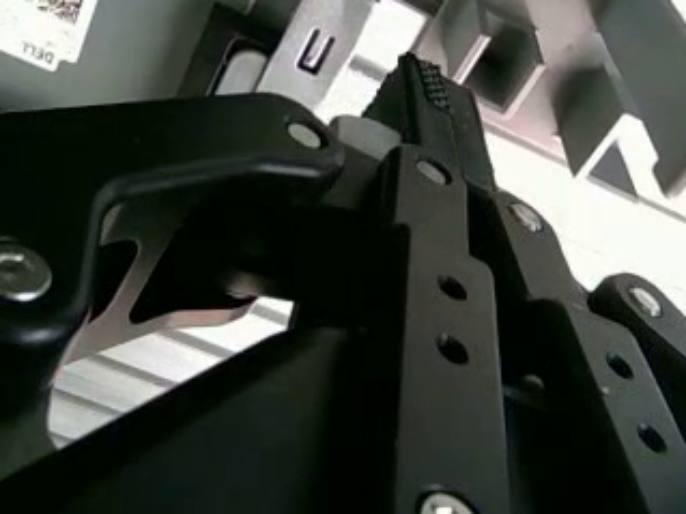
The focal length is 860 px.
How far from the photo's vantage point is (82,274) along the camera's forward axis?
0.081m

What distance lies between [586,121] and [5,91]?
0.243m

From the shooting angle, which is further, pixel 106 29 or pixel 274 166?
pixel 106 29

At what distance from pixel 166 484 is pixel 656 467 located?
1.82 inches

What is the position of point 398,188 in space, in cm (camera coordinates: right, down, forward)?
(0.7, -0.9, 11.1)

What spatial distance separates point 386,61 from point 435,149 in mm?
259

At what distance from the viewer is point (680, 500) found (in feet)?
0.262

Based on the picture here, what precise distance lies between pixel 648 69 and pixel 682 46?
0.054 feet

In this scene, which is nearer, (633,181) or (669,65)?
(669,65)

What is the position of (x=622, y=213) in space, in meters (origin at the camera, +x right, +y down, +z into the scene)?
(0.140, -0.022, 0.424)

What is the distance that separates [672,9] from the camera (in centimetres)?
31.3

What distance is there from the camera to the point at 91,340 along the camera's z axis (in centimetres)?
9.9

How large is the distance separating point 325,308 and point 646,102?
213 mm

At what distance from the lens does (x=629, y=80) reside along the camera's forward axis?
1.026ft

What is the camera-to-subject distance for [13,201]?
0.084 m

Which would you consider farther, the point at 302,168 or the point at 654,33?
the point at 654,33

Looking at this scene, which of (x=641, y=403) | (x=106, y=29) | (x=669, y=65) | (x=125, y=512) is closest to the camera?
(x=125, y=512)

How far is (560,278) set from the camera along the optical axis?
0.118 m

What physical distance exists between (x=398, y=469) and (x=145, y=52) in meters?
0.170

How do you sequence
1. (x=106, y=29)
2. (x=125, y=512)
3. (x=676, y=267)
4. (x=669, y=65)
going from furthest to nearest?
(x=676, y=267)
(x=669, y=65)
(x=106, y=29)
(x=125, y=512)

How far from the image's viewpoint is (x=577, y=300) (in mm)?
115

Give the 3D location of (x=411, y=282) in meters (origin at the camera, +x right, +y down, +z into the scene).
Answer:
(0.008, 0.003, 0.094)

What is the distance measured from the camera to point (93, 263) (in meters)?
0.083
